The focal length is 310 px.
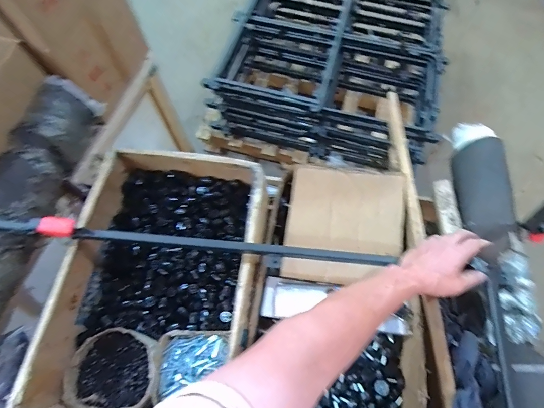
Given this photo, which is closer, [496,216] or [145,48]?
[496,216]

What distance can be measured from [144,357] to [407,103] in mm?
1682

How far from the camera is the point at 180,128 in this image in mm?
1458

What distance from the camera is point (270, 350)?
0.341 m

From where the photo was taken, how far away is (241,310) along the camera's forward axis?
586 millimetres

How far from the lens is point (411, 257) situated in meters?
0.532

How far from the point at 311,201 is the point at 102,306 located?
1.672 feet

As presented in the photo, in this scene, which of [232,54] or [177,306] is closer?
[177,306]

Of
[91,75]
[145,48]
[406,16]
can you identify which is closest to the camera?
[91,75]

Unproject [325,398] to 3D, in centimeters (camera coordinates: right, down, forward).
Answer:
(11.1, 39.9, 63.2)

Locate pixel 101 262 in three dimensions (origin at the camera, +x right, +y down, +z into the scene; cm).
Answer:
(-37.7, 12.9, 73.2)

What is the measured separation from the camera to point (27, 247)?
68.1 centimetres

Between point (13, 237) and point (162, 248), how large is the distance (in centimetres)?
27.1

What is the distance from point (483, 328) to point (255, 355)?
0.467 metres

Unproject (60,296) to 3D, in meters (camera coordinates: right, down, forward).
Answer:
(-0.397, 0.175, 0.629)

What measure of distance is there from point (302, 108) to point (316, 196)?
0.836 meters

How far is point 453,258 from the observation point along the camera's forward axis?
50.1 centimetres

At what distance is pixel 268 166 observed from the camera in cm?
169.5

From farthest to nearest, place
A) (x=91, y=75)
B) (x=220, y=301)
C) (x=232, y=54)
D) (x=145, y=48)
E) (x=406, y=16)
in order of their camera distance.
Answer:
(x=406, y=16) → (x=232, y=54) → (x=145, y=48) → (x=91, y=75) → (x=220, y=301)

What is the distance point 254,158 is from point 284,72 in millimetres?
567

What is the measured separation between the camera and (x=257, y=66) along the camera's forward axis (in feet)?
5.918

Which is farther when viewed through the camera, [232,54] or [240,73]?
[240,73]

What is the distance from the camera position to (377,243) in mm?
657
